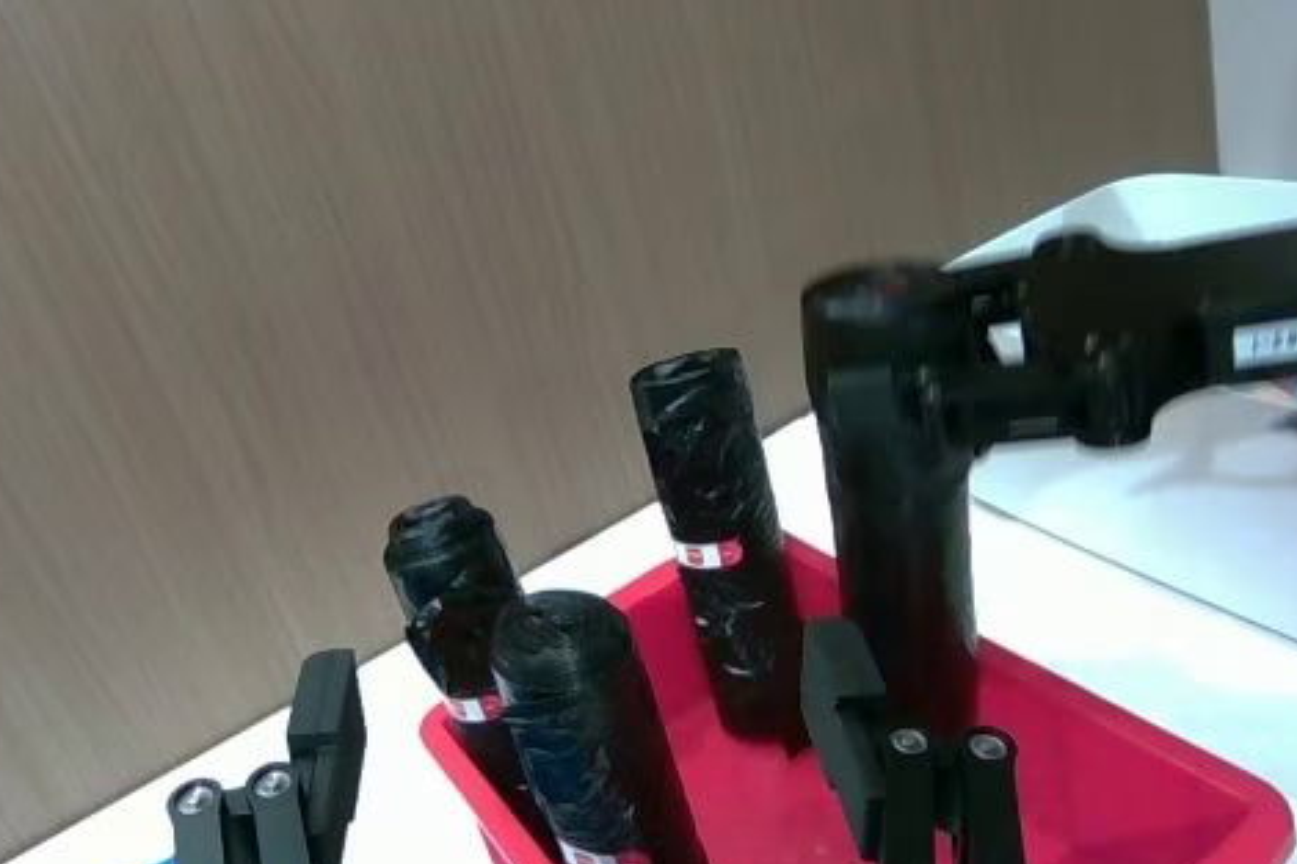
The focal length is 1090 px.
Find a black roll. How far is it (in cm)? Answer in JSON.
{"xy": [572, 680], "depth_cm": 28.7}
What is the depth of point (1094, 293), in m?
0.30
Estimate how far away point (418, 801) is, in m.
0.49
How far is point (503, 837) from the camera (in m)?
0.36
